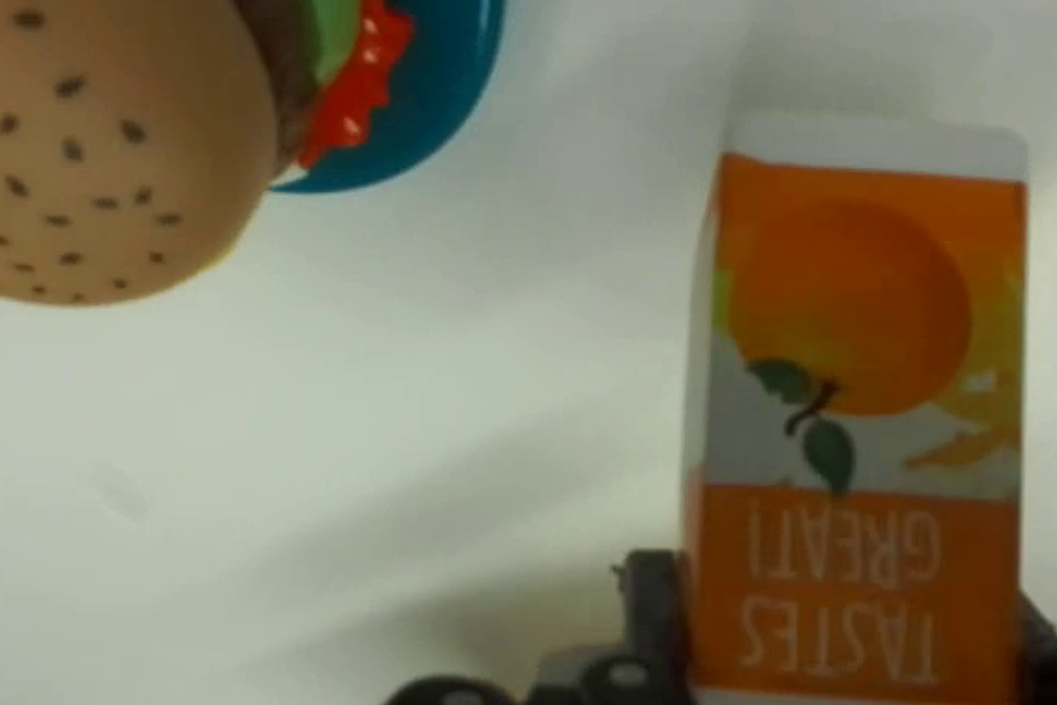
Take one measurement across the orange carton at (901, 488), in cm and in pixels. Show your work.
Actual size ~ 4.2 cm
Opposite edges: (683, 485), (1022, 491)
Size in pixels = sqrt((1022 - 683)**2 + (491 - 485)**2) = 339 px
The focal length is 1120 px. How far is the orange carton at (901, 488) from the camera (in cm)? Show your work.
Depth = focal length * actual size / size in pixels = 1120 * 4.2 / 339 = 13.9 cm
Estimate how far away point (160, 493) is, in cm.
31.4
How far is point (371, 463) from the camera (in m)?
0.28
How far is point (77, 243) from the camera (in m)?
0.14
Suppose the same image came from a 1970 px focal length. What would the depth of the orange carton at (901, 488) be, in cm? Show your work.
Depth = focal length * actual size / size in pixels = 1970 * 4.2 / 339 = 24.4 cm
